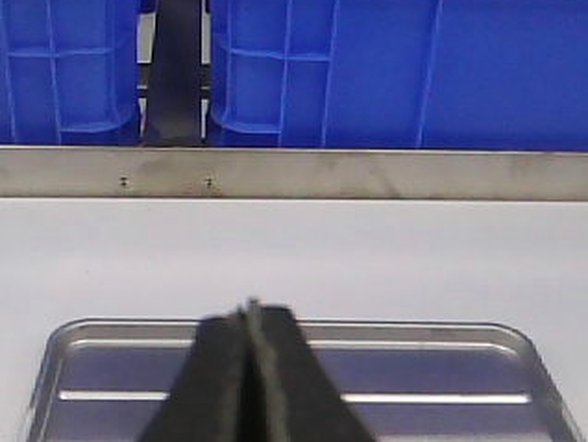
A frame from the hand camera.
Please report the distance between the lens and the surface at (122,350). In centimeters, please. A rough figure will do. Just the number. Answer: 45
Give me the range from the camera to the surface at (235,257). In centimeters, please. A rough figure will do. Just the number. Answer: 54
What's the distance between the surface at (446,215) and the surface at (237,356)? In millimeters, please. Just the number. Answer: 511
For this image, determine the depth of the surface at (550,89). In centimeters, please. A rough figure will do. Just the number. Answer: 59
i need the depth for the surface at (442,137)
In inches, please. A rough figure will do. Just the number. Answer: 24
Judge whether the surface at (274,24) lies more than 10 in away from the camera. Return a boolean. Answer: True
